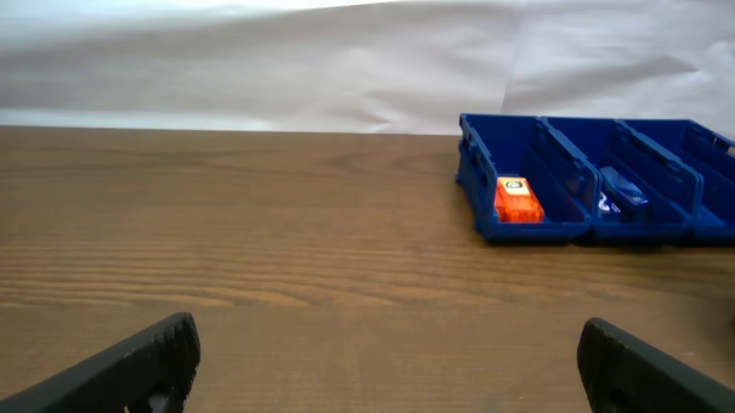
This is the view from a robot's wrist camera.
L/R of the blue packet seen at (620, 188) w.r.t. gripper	right
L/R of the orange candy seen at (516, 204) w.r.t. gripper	right
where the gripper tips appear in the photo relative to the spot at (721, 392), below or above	above
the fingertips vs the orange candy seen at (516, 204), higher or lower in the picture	lower
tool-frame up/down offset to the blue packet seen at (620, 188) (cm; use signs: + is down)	11.0
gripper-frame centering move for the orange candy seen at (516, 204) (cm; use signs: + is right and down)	[11.9, 11.2]
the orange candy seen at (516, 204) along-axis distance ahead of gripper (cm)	28.8
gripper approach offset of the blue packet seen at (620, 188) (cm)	32.9
